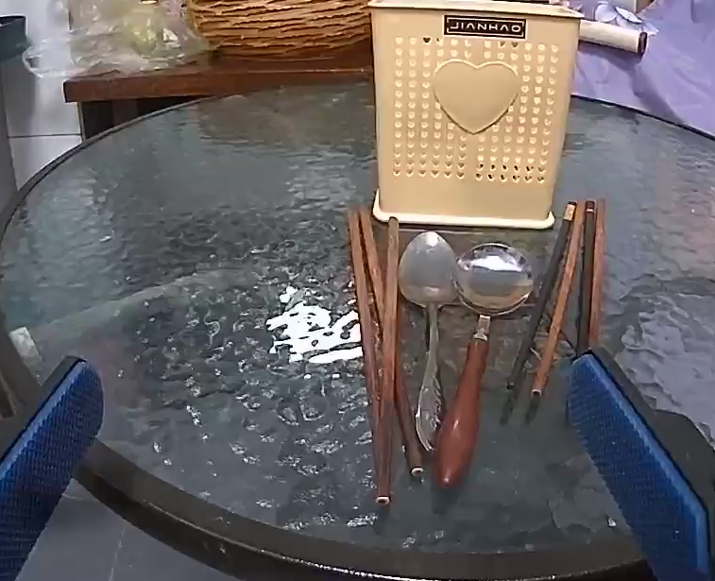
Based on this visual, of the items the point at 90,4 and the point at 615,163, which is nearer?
the point at 615,163

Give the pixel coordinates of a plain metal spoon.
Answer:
[428,281]

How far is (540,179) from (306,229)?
0.565 feet

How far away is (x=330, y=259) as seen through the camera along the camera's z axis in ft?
1.242

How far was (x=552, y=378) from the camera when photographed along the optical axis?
0.278m

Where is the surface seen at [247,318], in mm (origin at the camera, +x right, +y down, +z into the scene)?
(-61, 17, 321)

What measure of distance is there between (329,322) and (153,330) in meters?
0.097

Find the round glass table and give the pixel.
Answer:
(170,235)

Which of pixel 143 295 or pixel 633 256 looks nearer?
pixel 143 295

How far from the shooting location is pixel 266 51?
922 mm

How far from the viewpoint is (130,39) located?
897 millimetres

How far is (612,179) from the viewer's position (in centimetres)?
50.3

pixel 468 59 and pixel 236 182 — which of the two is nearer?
pixel 468 59

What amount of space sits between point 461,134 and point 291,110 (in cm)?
37.3

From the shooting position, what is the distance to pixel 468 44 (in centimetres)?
34.1

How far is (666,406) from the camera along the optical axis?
0.825 ft

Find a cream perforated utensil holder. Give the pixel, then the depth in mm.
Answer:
[471, 112], 367 mm

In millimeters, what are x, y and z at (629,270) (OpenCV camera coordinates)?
(183, -8, 362)

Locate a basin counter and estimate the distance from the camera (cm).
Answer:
(282, 18), 87.4 cm

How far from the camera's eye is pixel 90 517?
2.958 feet

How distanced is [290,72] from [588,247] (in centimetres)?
66.5

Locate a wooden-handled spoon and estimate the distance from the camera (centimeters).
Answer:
(485, 299), 31.5 centimeters
